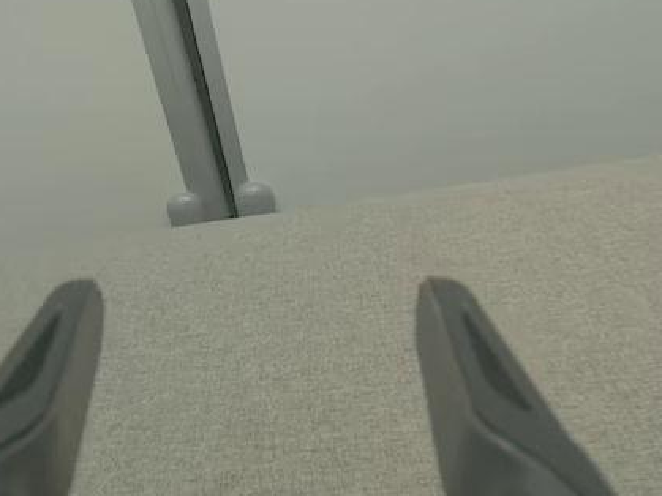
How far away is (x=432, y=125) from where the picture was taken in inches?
29.92

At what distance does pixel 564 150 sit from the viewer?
0.774m

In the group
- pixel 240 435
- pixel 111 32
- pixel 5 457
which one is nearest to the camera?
pixel 5 457

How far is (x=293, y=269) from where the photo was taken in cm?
39.0

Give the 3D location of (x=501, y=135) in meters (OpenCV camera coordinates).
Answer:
(0.160, -0.108, 0.767)

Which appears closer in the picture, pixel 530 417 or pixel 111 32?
pixel 530 417

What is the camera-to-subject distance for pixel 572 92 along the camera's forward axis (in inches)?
29.37

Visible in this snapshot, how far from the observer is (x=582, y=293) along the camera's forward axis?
338mm

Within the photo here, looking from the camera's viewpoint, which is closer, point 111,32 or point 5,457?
point 5,457

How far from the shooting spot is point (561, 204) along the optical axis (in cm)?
41.5

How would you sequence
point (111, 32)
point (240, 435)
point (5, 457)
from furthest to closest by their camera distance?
point (111, 32), point (240, 435), point (5, 457)

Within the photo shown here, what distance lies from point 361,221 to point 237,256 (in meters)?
0.071

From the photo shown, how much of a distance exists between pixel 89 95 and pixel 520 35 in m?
0.405

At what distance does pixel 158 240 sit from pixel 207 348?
135 mm

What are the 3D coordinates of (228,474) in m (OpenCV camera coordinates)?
(-0.036, 0.078, 0.269)

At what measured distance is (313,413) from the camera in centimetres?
29.1

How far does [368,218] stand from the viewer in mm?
436

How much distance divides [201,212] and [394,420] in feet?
1.768

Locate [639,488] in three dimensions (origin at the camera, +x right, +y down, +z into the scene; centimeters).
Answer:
(9.2, 7.3, 24.9)

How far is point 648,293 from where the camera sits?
1.093 ft

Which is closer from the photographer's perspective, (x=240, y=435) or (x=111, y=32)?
(x=240, y=435)

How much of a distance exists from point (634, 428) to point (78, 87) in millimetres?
615

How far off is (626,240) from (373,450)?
172 millimetres
